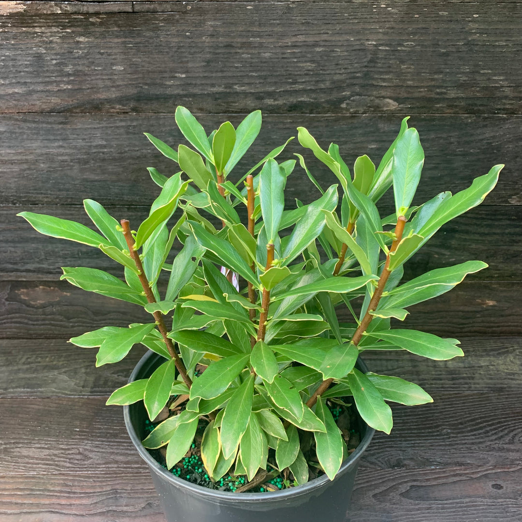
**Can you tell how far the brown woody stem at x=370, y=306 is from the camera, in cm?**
62.0 centimetres

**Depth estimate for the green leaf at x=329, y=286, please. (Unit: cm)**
57.1 centimetres

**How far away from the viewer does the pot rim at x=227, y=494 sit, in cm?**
66.8 centimetres

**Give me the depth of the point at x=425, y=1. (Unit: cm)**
88.1 centimetres

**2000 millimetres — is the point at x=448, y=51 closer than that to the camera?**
yes

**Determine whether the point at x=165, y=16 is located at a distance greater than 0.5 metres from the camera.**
yes

